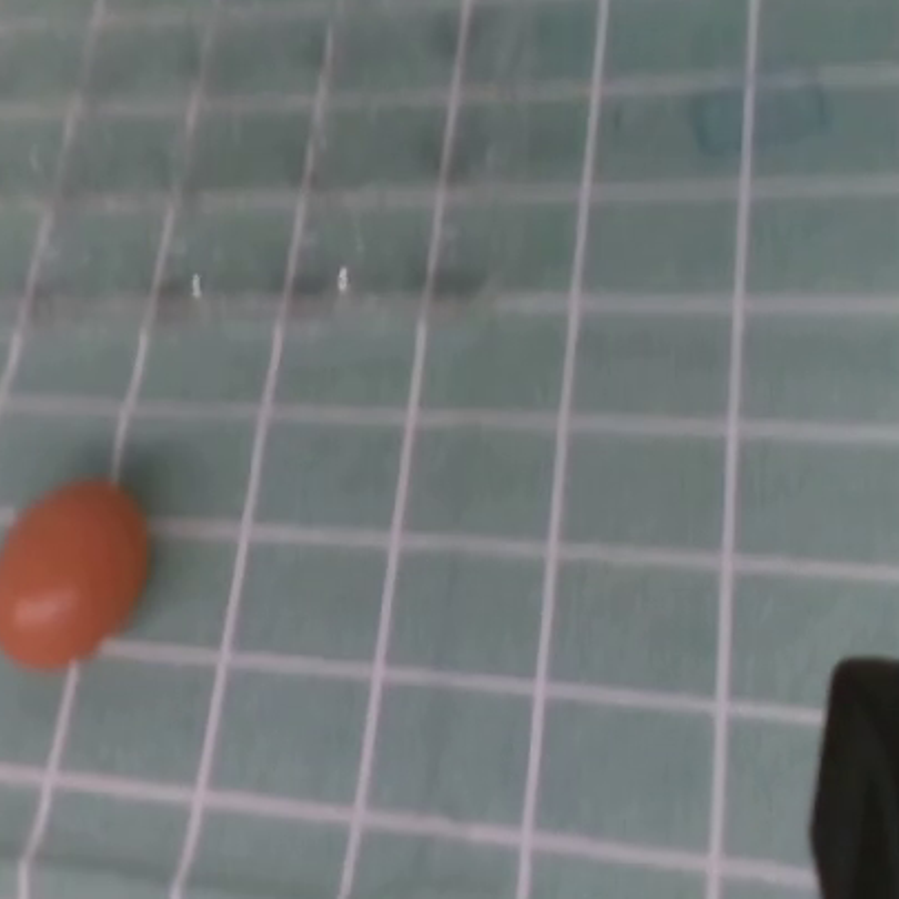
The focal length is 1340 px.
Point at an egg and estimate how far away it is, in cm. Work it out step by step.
Location: (72, 564)
Edge pixels: (24, 664), (113, 487)
Apparent size = sqrt((113 - 24)**2 + (664 - 487)**2) = 198 px
Actual size ~ 5.4 cm
Depth = focal length * actual size / apparent size = 1340 * 5.4 / 198 = 36.5 cm
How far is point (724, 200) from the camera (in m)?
0.400
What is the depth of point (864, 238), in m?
0.384
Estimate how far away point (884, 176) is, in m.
0.389
